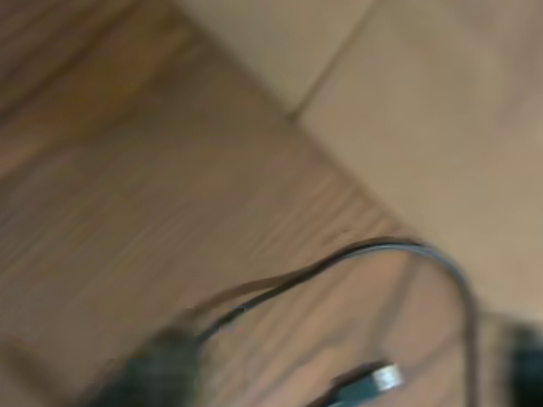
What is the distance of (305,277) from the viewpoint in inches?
12.18

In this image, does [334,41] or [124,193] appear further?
[124,193]

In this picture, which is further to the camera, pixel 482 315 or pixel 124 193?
pixel 482 315

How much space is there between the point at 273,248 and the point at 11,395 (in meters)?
0.15

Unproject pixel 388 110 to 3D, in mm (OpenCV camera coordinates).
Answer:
(63, -50, 264)

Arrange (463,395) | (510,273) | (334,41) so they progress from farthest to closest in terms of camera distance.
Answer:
1. (463,395)
2. (510,273)
3. (334,41)

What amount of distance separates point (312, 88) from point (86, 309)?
0.17 metres

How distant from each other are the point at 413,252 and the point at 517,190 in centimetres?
10.2

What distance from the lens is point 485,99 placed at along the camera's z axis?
0.22m

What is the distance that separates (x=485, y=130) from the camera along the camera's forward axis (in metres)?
0.23

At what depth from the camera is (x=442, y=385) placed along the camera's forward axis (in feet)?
1.03

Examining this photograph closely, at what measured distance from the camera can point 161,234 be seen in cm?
29.6

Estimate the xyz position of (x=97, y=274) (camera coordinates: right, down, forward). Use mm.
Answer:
(-90, 37, 283)

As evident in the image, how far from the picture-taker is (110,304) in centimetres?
28.1

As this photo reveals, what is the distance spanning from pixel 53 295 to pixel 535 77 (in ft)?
0.82

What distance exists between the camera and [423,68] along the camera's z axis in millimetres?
227

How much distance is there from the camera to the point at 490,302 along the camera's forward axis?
1.072 ft

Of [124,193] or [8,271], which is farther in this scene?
[124,193]

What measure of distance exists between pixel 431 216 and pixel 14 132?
0.790 ft

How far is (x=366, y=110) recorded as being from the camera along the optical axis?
0.28 m

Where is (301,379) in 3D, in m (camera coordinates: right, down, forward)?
(0.018, 0.101, 0.294)

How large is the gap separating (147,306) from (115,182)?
0.07m

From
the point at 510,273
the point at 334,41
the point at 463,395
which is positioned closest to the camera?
the point at 334,41
